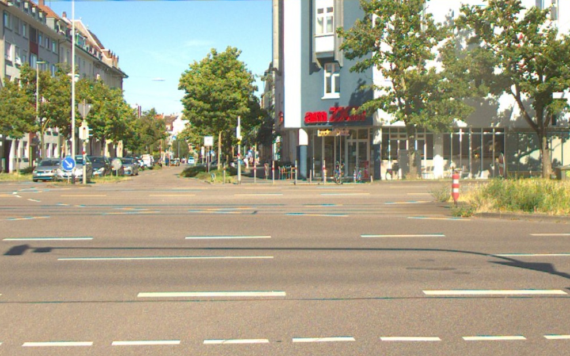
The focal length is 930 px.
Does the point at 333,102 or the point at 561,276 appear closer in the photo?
the point at 561,276

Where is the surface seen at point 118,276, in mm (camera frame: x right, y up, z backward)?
(-1996, -1130, -11284)

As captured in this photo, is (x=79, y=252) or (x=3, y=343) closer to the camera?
(x=3, y=343)

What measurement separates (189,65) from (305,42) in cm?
2286

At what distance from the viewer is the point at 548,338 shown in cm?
743

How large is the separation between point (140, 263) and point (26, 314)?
12.1 feet

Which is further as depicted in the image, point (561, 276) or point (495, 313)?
point (561, 276)

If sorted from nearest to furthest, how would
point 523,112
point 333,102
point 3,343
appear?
point 3,343 → point 523,112 → point 333,102

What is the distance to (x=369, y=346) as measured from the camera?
7251 millimetres

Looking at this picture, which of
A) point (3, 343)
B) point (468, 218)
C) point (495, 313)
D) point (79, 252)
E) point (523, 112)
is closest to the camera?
point (3, 343)

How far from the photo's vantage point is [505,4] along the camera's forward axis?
51.3 metres

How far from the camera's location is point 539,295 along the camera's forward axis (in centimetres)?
955

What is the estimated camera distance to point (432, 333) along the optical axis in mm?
7754

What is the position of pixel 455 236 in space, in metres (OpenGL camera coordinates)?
(2.92, -0.95, -15.83)

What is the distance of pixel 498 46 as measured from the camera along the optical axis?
47766mm

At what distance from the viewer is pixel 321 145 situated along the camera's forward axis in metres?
61.4

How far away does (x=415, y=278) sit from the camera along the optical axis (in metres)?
10.9

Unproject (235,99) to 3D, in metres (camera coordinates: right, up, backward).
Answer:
(-3.71, 5.64, -69.79)

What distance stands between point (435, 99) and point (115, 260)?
1372 inches

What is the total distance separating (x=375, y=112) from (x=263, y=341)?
45.8 m

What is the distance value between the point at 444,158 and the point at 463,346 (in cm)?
4885

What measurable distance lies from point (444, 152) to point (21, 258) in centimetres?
4437

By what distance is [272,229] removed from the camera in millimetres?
17315
